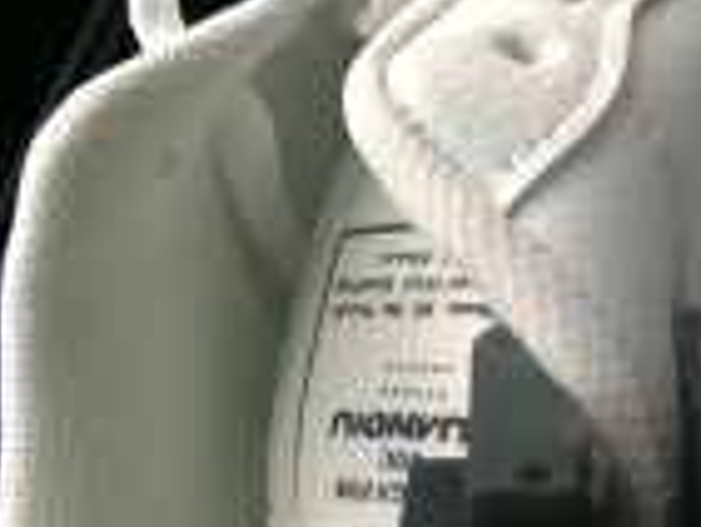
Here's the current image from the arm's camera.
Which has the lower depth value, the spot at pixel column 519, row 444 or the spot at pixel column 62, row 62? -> The spot at pixel column 519, row 444, by the look of it.
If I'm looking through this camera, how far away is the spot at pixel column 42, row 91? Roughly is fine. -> The depth is 1243 mm.
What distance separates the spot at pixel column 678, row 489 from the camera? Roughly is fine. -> Estimated at 88 mm.
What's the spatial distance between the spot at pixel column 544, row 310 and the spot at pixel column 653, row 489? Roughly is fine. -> About 18 mm.
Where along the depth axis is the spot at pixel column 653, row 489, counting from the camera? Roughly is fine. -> Depth: 88 mm.
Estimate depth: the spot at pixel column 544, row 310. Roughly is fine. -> Close to 92 mm.
